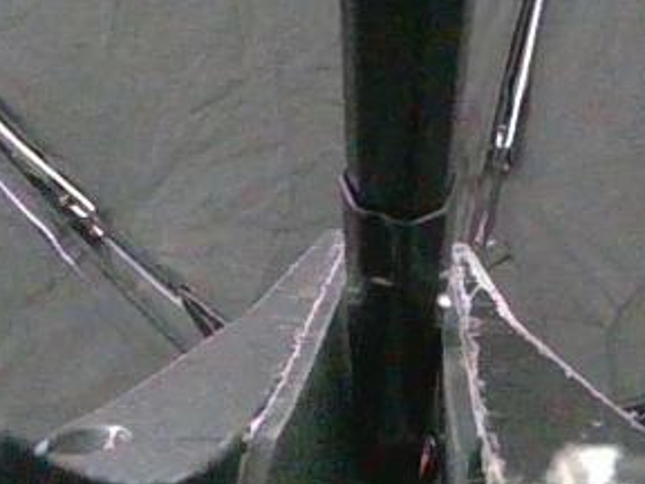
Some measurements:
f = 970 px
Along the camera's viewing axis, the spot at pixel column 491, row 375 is 9 centimetres out.
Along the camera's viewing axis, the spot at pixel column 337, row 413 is 11 centimetres out.
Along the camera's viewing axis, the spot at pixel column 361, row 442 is 12 centimetres out.
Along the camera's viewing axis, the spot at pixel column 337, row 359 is 11 centimetres out.
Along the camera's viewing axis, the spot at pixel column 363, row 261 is 10 centimetres out.
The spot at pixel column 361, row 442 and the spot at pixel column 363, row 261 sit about 3 centimetres from each other.
